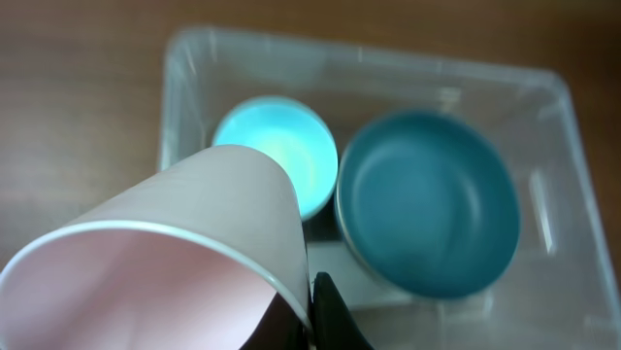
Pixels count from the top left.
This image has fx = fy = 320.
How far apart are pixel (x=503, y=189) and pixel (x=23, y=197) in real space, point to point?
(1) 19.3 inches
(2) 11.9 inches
1
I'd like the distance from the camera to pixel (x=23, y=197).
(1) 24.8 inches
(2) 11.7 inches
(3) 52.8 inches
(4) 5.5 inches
2
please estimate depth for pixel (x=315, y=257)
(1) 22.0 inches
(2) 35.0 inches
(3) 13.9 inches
3
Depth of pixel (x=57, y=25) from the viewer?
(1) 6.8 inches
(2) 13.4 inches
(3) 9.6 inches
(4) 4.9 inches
2
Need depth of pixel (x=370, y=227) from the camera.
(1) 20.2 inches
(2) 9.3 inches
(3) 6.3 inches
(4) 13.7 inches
4
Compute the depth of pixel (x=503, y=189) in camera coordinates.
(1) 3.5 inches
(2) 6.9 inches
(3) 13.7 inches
3
